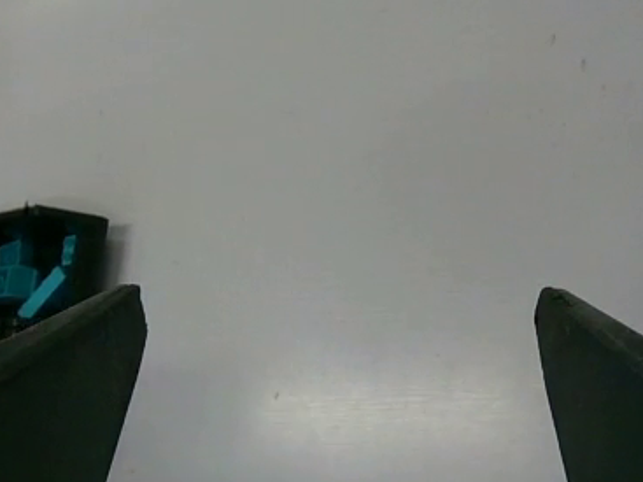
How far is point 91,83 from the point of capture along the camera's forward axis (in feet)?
2.72

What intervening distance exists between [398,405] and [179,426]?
0.690 feet

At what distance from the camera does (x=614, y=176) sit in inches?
20.33

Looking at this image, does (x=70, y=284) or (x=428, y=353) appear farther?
(x=70, y=284)

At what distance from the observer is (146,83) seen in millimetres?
785

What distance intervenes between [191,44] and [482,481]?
0.55 metres

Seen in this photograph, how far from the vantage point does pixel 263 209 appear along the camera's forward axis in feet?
2.16

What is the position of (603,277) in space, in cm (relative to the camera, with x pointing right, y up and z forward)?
(20.9, -2.7, 49.9)

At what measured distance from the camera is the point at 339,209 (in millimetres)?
620

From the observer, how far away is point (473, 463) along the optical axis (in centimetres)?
50.5

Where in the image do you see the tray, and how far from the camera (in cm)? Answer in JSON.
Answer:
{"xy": [77, 221], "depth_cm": 69.7}

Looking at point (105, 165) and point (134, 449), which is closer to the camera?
point (134, 449)

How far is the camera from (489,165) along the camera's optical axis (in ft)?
1.86

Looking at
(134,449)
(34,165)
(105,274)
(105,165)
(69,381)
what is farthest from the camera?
(34,165)

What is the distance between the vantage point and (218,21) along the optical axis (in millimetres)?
764

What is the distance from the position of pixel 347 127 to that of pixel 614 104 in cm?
23.6

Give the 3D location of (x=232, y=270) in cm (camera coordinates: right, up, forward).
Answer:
(-8.3, -2.7, 65.5)

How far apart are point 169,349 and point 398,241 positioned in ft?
0.80
